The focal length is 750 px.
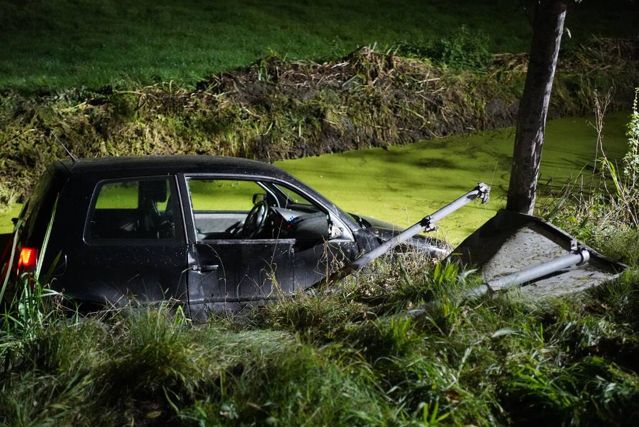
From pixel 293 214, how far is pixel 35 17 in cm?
838

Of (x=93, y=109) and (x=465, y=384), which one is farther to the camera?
(x=93, y=109)

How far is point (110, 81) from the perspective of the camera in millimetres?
9656

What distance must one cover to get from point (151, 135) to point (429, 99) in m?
4.09

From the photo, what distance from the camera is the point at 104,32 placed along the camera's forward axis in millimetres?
11891

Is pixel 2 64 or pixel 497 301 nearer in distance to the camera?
pixel 497 301

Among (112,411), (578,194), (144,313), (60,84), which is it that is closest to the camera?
(112,411)

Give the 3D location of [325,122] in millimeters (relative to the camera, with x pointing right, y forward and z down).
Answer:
(74, 9906, -1208)

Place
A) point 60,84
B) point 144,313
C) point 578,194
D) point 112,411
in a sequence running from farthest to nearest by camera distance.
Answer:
point 60,84 → point 578,194 → point 144,313 → point 112,411

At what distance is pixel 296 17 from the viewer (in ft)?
44.2

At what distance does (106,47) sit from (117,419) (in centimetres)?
890

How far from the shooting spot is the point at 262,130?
955 centimetres

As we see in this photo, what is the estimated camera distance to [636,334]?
4.03 meters

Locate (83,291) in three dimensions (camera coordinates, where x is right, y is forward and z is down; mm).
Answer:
(-1483, 4699, 491)

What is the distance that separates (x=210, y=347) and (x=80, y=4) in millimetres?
10906

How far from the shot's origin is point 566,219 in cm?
604

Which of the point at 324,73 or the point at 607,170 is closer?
the point at 607,170

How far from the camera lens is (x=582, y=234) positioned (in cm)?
568

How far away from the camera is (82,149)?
8633 millimetres

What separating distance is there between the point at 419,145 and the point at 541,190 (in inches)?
85.2

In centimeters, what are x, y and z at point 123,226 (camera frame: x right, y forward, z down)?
(-131, 501, 9)

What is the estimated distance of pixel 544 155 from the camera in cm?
974

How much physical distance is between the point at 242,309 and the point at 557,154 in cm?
623
